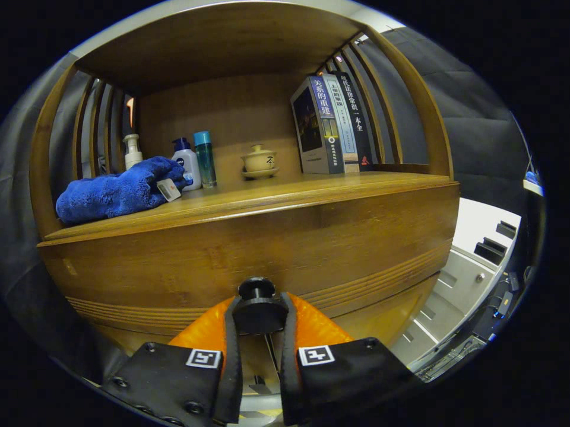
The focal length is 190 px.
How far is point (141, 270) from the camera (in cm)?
13.8
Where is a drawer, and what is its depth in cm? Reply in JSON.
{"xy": [207, 261], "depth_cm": 14.1}
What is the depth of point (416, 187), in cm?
15.2
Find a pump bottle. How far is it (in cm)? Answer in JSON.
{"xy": [132, 151], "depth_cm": 35.8}
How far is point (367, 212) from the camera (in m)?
0.146
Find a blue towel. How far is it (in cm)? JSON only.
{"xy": [119, 190], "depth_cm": 16.8}
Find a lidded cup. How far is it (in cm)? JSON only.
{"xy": [258, 160], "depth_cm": 40.0}
